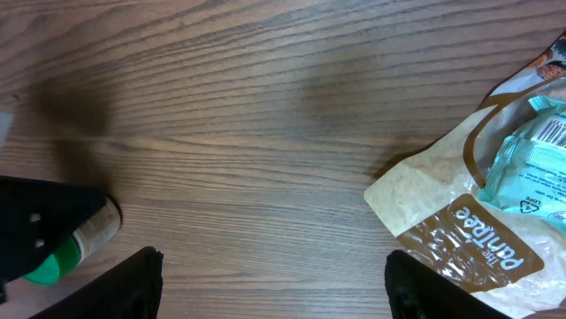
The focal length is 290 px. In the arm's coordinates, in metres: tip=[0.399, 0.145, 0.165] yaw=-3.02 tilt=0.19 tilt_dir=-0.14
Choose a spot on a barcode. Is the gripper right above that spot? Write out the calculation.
Barcode: pixel (553, 133)
Spot straight below the gripper: (318, 127)
Error right in the picture ≈ 0.144 m
Error up in the picture ≈ 0.019 m, after correcting for the viewing angle (in raw pixels, the point is below the landing spot)
Picture right, in the arm's axes = (cos(yaw), sin(yaw)) = (cos(-3.02), sin(-3.02)) = (-0.993, -0.121)
Picture up, in the arm's axes = (-sin(yaw), cos(yaw)) = (0.121, -0.993)
Move = error right * picture right + error up * picture up = 0.144 * (-0.993, -0.121) + 0.019 * (0.121, -0.993) = (-0.141, -0.036) m
Target = tip + move = (0.399, 0.145) + (-0.141, -0.036) = (0.258, 0.109) m
Length of the move = sqrt((-0.141)^2 + (-0.036)^2) = 0.146 m
Lined up (within 0.02 m)? 0.146 >= 0.02, so no
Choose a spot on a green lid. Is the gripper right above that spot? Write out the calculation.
Green lid: pixel (62, 261)
Spot straight below the gripper: (318, 127)
Error right in the picture ≈ -0.215 m
Error up in the picture ≈ -0.112 m
Picture right, in the arm's axes = (cos(yaw), sin(yaw)) = (cos(-3.02), sin(-3.02)) = (-0.993, -0.121)
Picture up, in the arm's axes = (-sin(yaw), cos(yaw)) = (0.121, -0.993)
Move = error right * picture right + error up * picture up = -0.215 * (-0.993, -0.121) + (-0.112) * (0.121, -0.993) = (0.200, 0.137) m
Target = tip + move = (0.399, 0.145) + (0.200, 0.137) = (0.599, 0.282) m
Length of the move = sqrt(0.200^2 + 0.137^2) = 0.242 m
Lined up (within 0.02 m)? 0.242 >= 0.02, so no
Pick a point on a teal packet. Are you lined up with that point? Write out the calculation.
Teal packet: pixel (523, 190)
Spot straight below the gripper: (318, 127)
Error right in the picture ≈ 0.133 m
Error up in the picture ≈ -0.016 m
Picture right, in the arm's axes = (cos(yaw), sin(yaw)) = (cos(-3.02), sin(-3.02)) = (-0.993, -0.121)
Picture up, in the arm's axes = (-sin(yaw), cos(yaw)) = (0.121, -0.993)
Move = error right * picture right + error up * picture up = 0.133 * (-0.993, -0.121) + (-0.016) * (0.121, -0.993) = (-0.134, 0.000) m
Target = tip + move = (0.399, 0.145) + (-0.134, 0.000) = (0.265, 0.145) m
Length of the move = sqrt((-0.134)^2 + 0.000^2) = 0.134 m
Lined up (within 0.02 m)? 0.134 >= 0.02, so no
